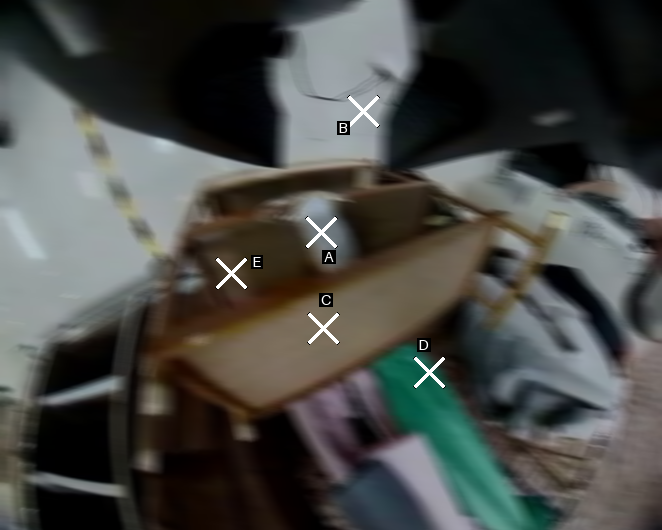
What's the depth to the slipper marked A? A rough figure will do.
roughly 15 inches
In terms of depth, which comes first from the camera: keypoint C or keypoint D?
keypoint C
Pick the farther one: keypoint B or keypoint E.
keypoint B
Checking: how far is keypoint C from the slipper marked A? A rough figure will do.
roughly 8 inches
